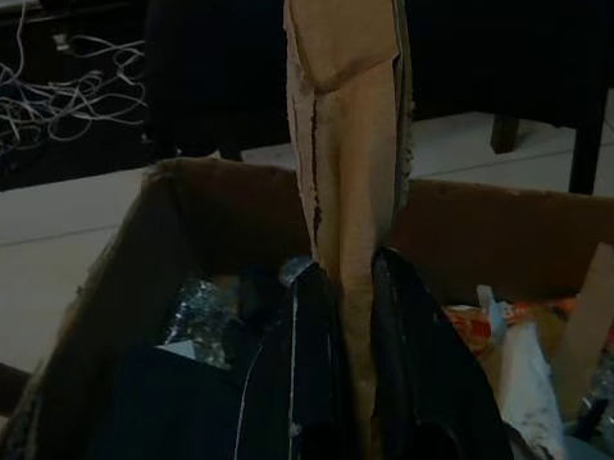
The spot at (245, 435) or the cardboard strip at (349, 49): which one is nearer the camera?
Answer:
The spot at (245, 435)
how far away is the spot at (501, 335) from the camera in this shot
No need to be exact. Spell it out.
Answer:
Forty-two centimetres
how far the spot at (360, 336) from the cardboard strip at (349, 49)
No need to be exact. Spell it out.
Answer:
Seven centimetres
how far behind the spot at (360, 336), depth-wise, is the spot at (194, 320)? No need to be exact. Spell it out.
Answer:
Forty-one centimetres
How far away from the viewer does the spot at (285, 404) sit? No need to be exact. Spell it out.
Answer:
Seven centimetres
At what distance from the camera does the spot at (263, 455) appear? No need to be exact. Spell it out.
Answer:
Seven centimetres
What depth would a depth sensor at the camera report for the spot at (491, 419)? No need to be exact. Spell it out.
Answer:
Seven centimetres
